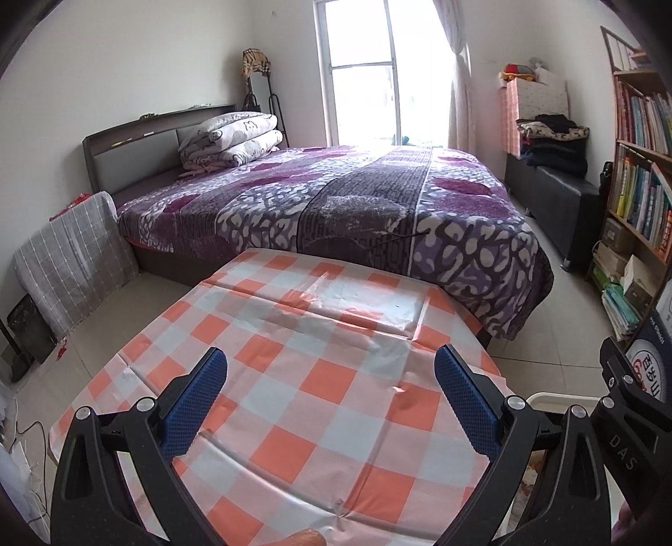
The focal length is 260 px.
(1) Quick one: point [206, 336] or the purple patterned cover at pixel [357, 209], which is farther out from the camera?
[1] the purple patterned cover at pixel [357, 209]
[2] point [206, 336]
Solution: 1
(2) Determine whether point [115, 290] is positioned at a distance of less than 0.43 metres from the camera.
[1] No
[2] Yes
Solution: 1
(3) I'd like the distance from the camera to point [288, 483].
[1] 0.678 metres
[2] 0.369 metres
[3] 1.245 metres
[4] 0.201 metres
Solution: 4
(4) Looking at this photo, what's the depth of point [236, 324]?
[1] 4.003 metres
[2] 1.867 metres
[3] 0.406 metres
[4] 0.871 metres
Solution: 3
(5) Can you measure point [206, 336] to the purple patterned cover at pixel [357, 209]?
[1] 0.397 metres
[2] 0.257 metres
[3] 0.615 metres
Solution: 1
(6) What's the depth to point [342, 70]?
[1] 1.990 metres
[2] 0.954 metres
Solution: 1
(7) Depth-wise, which is further back, point [160, 252] or point [412, 107]?
[1] point [160, 252]
[2] point [412, 107]
Solution: 2
